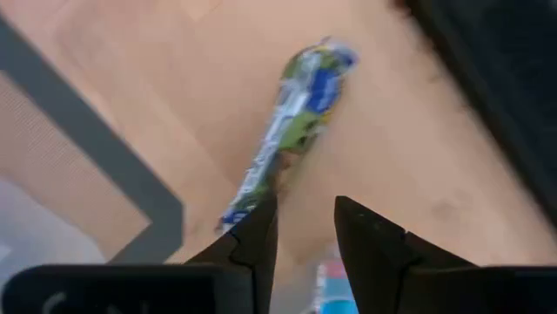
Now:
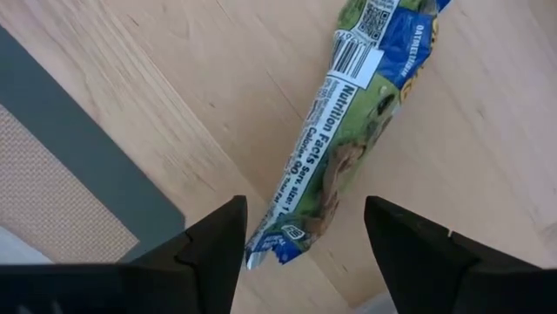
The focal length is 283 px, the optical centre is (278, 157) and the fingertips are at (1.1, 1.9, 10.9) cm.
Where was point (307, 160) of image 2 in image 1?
[259, 160]
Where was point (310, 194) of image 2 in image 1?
[262, 181]
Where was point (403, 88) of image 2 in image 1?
[324, 115]
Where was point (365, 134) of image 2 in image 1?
[299, 145]
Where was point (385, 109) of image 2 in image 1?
[311, 128]
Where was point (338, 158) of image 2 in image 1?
[281, 159]
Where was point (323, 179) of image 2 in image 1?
[271, 171]
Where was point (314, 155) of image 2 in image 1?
[264, 156]
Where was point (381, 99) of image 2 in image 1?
[308, 123]
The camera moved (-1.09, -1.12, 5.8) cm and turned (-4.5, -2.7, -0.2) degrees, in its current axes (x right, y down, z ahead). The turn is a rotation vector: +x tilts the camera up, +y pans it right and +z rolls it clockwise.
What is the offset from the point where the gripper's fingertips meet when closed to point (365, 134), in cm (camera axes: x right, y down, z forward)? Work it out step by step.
In image 1: (299, 145)
Lens distortion: small
Corrected for the turn = (299, 145) rotated by (4.5, 2.7, 0.2) degrees = (313, 123)
Disparity in x = 313 − 365 = -52 px
Pixels from centre = 313 − 278 = 35 px
Depth = (focal length × move right − pixels from centre × move ahead) ÷ disparity = (283 × (-1.09) − 35 × 5.8) ÷ (-52) = (-308.47 − 203) ÷ (-52) = -511.47 ÷ (-52) = 9.8 cm
Right of the camera = (x − centre x) × depth ÷ focal length = (365 − 278) × 9.8 ÷ 283 = 3.0 cm
Down from the camera = (y − centre y) × depth ÷ focal length = (134 − 157) × 9.8 ÷ 283 = -0.8 cm
From the fingertips = (right, down, depth) − fingertips = (3.0, -0.8, 9.8) − (1.1, 1.9, 10.9) = (1.9, -2.7, -1.1) cm
Between the fingers? no
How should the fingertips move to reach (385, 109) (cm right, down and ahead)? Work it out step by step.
In image 1: (311, 128)
Lens distortion: small
Corrected for the turn = (311, 128) rotated by (4.5, 2.7, 0.2) degrees = (325, 105)
Disparity in x = 325 − 385 = -60 px
Pixels from centre = 325 − 278 = 47 px
Depth = (focal length × move right − pixels from centre × move ahead) ÷ disparity = (283 × (-1.09) − 47 × 5.8) ÷ (-60) = (-308.47 − 272.6) ÷ (-60) = -581.07 ÷ (-60) = 9.7 cm
Right of the camera = (x − centre x) × depth ÷ focal length = (385 − 278) × 9.7 ÷ 283 = 3.7 cm
Down from the camera = (y − centre y) × depth ÷ focal length = (109 − 157) × 9.7 ÷ 283 = -1.6 cm
From the fingertips = (right, down, depth) − fingertips = (3.7, -1.6, 9.7) − (1.1, 1.9, 10.9) = (2.6, -3.5, -1.2) cm
Between the fingers? no
